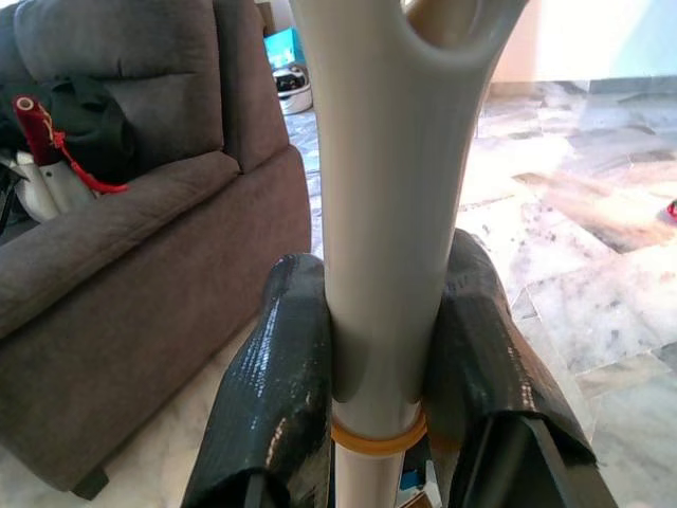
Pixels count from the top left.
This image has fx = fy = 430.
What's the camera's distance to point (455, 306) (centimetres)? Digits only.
7
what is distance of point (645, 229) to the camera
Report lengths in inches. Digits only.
48
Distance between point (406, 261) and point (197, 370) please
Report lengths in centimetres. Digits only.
104
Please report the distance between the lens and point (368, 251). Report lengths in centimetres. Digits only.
6
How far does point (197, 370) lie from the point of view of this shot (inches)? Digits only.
40
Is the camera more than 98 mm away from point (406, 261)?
no
